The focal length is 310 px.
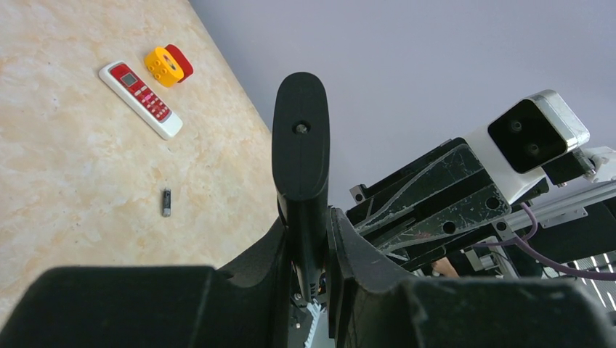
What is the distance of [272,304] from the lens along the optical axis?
71 millimetres

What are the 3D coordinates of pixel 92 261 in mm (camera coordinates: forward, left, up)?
(334, 237, -94)

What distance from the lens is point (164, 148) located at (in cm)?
49.6

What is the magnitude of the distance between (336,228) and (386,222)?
0.081 m

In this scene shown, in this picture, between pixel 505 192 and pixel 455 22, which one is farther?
pixel 455 22

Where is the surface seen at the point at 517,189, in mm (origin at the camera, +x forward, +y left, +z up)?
(217, -142, -11)

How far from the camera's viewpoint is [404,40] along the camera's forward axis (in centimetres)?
76.5

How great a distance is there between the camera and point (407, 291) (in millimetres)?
42

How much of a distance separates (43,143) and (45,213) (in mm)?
83

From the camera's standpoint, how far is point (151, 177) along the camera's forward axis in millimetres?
451

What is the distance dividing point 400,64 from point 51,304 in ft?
2.768

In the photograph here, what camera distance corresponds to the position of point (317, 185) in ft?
0.254

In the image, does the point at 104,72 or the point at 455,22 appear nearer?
the point at 104,72

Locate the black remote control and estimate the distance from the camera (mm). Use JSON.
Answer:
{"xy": [300, 138], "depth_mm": 80}

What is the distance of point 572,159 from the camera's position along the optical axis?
7.66 inches

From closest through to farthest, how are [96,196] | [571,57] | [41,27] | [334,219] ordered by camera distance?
[334,219] → [96,196] → [41,27] → [571,57]

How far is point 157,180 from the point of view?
0.456m

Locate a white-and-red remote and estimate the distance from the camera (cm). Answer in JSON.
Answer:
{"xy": [141, 98], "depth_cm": 47.7}

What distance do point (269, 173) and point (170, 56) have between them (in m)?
0.324
